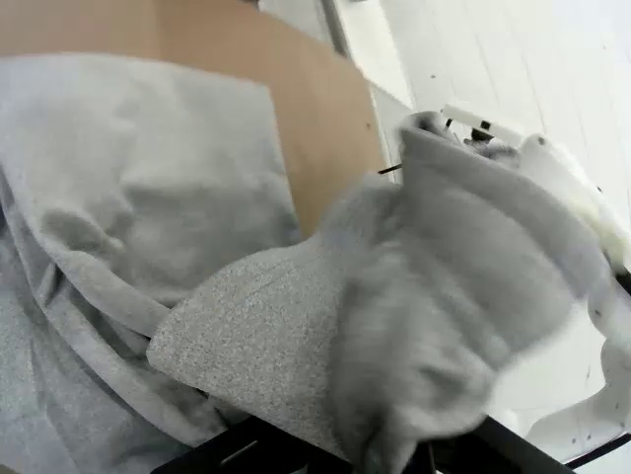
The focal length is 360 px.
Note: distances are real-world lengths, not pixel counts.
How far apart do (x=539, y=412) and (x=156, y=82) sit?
2220mm

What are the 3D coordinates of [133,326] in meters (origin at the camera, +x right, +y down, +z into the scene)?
(-0.116, 0.054, 0.205)

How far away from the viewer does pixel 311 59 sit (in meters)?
0.51

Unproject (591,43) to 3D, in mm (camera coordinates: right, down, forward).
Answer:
(1282, -913, 1086)

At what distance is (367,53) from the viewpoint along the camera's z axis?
32.26 inches

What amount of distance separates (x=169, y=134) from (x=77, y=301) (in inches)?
5.86

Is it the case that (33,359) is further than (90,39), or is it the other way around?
(90,39)

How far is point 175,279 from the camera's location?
251 millimetres

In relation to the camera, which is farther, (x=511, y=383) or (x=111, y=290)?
(x=511, y=383)

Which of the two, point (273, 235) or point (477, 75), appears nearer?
point (273, 235)

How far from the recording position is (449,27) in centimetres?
135.7

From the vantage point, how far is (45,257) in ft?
0.55

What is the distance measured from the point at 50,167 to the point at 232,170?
17.4 cm

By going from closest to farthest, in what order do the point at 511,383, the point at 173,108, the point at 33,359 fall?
the point at 33,359 < the point at 173,108 < the point at 511,383

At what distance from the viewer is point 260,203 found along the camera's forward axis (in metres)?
0.35

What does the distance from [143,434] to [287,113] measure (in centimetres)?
37.6

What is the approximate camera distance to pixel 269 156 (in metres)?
0.38

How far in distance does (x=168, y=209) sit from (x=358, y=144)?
0.44 meters

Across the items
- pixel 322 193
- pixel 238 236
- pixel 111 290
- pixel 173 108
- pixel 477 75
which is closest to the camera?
pixel 111 290

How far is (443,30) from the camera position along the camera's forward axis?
54.04 inches

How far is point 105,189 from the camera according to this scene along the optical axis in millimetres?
209

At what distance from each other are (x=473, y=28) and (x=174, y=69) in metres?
1.58

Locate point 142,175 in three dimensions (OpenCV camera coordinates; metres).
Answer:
(-0.125, -0.048, 0.236)
